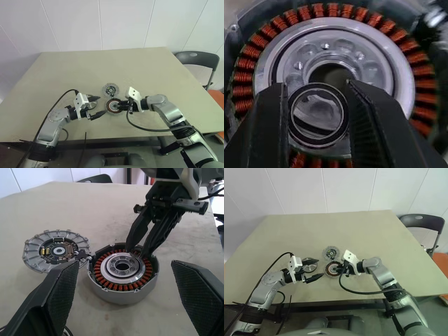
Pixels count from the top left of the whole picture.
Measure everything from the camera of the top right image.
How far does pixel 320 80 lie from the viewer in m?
0.128

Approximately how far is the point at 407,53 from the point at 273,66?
0.053 m

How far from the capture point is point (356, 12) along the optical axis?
0.142 metres

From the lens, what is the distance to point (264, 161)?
0.208 ft

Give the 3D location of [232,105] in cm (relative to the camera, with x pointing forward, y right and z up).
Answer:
(12.6, -4.1, -0.9)

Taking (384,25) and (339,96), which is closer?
(339,96)

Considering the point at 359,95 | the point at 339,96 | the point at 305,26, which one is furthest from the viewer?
the point at 305,26

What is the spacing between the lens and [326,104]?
114 millimetres

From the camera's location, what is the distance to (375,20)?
5.42 inches

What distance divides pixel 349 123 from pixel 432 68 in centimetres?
5.3

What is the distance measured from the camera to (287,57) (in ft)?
0.422

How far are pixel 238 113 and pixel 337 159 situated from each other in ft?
0.139

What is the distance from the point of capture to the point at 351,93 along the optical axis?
0.094 meters

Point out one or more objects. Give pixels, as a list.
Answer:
- small dark ring [318, 114]

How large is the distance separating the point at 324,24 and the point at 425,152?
0.079 m

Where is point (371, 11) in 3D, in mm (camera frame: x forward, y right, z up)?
(145, 15, 32)

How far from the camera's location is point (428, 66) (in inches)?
5.24

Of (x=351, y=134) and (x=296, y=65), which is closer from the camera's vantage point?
(x=351, y=134)
